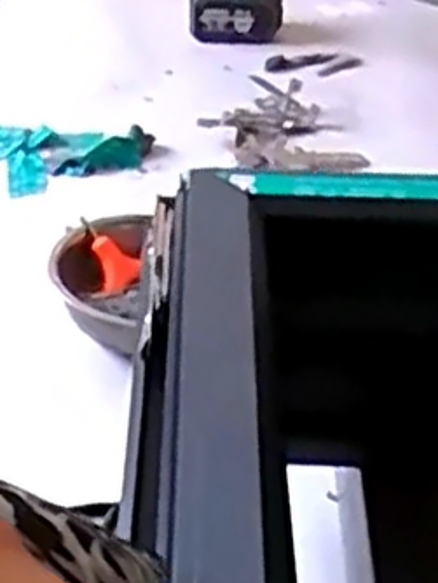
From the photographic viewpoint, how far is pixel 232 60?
1.429 metres

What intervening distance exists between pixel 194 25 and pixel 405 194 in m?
0.914

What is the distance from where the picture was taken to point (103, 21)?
61.11 inches

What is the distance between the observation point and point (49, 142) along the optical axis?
1243mm

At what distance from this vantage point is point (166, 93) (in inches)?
53.81

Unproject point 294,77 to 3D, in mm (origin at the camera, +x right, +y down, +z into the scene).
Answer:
(91, -262, 1360)

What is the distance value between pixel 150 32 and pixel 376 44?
12.04 inches

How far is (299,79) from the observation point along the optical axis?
1343 mm

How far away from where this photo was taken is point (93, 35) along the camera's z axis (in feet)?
4.950

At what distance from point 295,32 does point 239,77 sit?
199 mm

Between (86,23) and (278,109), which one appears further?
(86,23)

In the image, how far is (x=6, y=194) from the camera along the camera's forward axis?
117.0cm

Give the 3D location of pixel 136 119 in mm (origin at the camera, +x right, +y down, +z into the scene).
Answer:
(-96, -200, 1285)

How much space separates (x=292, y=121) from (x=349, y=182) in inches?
27.58

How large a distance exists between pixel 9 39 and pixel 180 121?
0.393 meters

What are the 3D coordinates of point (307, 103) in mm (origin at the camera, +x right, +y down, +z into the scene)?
(106, -225, 1333)

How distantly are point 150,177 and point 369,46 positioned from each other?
1.450 feet

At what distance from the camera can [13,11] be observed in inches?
62.87

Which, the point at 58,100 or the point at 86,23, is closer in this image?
the point at 58,100

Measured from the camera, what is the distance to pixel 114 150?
1.224 m
